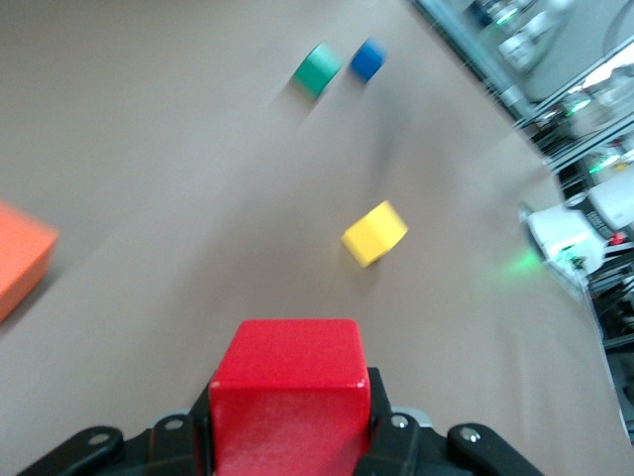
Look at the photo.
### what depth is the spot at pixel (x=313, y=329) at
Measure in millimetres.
152mm

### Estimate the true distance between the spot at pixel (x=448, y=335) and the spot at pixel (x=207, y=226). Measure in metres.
0.345m

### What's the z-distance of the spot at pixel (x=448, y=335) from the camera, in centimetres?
51.3cm

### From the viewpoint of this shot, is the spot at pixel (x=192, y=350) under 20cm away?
no

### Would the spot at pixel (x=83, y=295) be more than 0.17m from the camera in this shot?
yes

